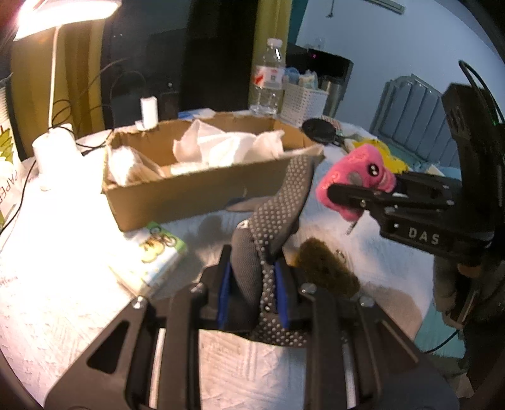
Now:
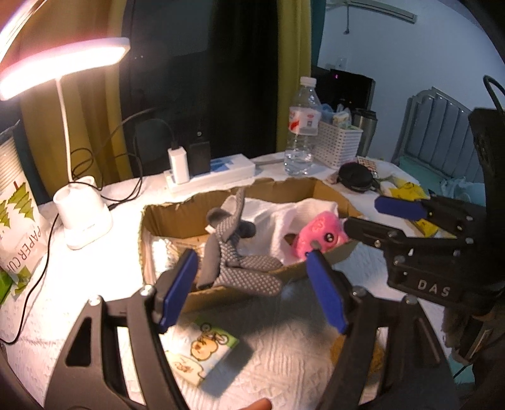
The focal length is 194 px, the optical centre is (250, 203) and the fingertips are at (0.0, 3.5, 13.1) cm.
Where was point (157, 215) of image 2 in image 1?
[124, 141]
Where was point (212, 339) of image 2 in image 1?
[159, 241]
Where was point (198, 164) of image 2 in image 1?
[166, 111]
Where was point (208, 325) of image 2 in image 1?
[158, 228]
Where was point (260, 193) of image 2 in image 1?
[220, 124]
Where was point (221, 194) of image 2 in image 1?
[183, 123]
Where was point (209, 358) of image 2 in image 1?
[154, 260]
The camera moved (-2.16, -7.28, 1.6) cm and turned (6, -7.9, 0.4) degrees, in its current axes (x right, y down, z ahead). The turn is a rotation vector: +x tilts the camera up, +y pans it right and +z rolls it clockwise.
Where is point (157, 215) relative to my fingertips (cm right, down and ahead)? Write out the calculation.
In image 1: (124, 141)
Lens distortion: too large to triangulate
Depth by eye ≈ 22.2 cm
Right of the camera ≈ -11.7 cm
Down from the camera ≈ 1.4 cm
From the fingertips = (right, down, depth) - fingertips = (-11.7, 1.4, 22.2) - (0.0, 3.5, 13.1) = (-11.7, -2.1, 9.1) cm
Between the fingers? no
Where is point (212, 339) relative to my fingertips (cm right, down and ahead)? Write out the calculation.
In image 1: (159, 241)
Lens distortion: too large to triangulate
Depth by eye ≈ 13.9 cm
Right of the camera ≈ -3.4 cm
Down from the camera ≈ 12.1 cm
From the fingertips = (right, down, depth) - fingertips = (-3.4, 12.1, 13.9) - (0.0, 3.5, 13.1) = (-3.4, 8.6, 0.8) cm
Between the fingers? no
